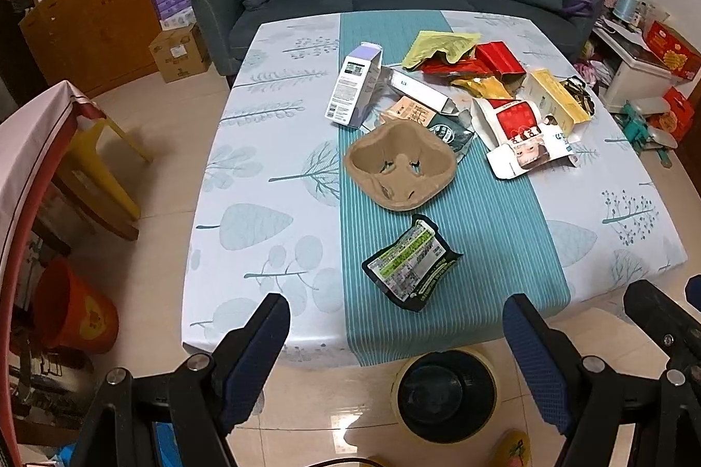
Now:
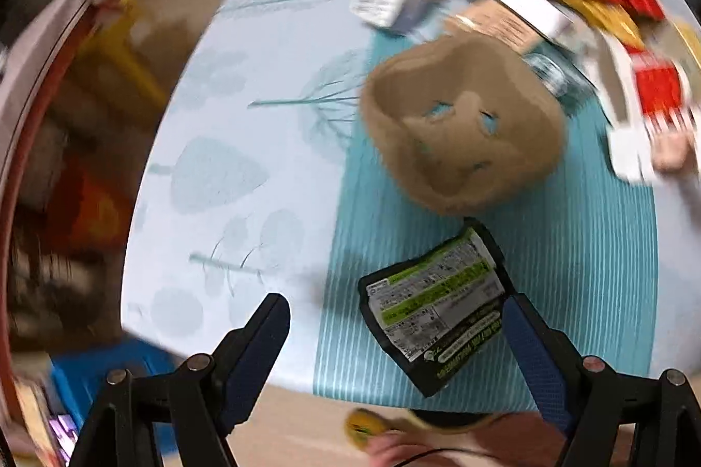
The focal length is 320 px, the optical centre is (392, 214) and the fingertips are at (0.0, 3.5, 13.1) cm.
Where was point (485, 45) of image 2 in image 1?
[405, 125]
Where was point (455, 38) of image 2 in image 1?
[388, 124]
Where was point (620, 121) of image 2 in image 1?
[495, 146]
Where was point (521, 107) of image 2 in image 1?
[430, 154]
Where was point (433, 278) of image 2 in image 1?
[403, 245]
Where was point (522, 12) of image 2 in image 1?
[423, 101]
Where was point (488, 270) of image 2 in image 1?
[431, 236]
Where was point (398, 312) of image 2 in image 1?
[389, 268]
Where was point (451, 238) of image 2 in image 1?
[409, 227]
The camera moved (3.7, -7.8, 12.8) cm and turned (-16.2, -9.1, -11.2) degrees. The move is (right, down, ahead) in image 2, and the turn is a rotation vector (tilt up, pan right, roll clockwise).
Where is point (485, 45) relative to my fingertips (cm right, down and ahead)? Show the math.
Same point in image 1: (405, 125)
Lens distortion: too large to triangulate
Estimated depth ≈ 16.1 cm
Right of the camera ≈ 5.4 cm
Down from the camera ≈ -9.8 cm
From the fingertips = (right, down, depth) − fingertips = (5.4, -9.8, 16.1) − (0.0, 3.5, 13.1) = (5.4, -13.3, 3.0) cm
Would closing now pinch that exact spot? no
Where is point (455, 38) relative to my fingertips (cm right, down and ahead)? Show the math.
Same point in image 1: (388, 124)
Lens distortion: too large to triangulate
Estimated depth ≈ 16.2 cm
Right of the camera ≈ 3.6 cm
Down from the camera ≈ -10.2 cm
From the fingertips = (right, down, depth) − fingertips = (3.6, -10.2, 16.2) − (0.0, 3.5, 13.1) = (3.6, -13.7, 3.1) cm
Would closing now pinch that exact spot? no
